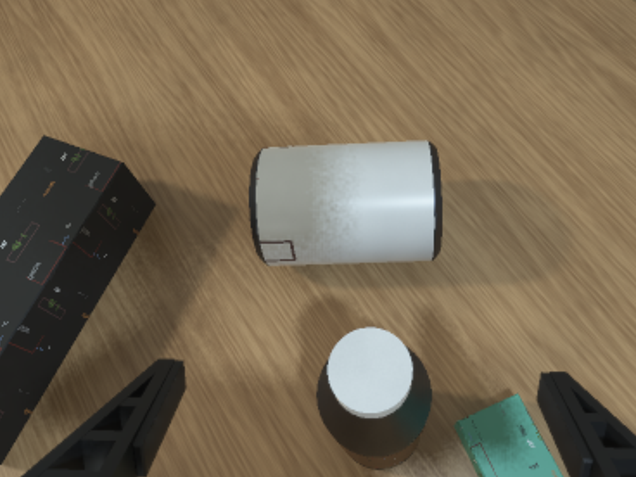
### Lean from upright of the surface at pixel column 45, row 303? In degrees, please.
1

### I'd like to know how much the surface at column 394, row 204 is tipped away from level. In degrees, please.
30

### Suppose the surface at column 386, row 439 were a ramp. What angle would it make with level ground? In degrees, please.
70

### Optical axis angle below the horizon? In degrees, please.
65

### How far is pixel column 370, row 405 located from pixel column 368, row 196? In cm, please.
15

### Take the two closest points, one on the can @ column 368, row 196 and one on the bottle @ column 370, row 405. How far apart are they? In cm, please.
7

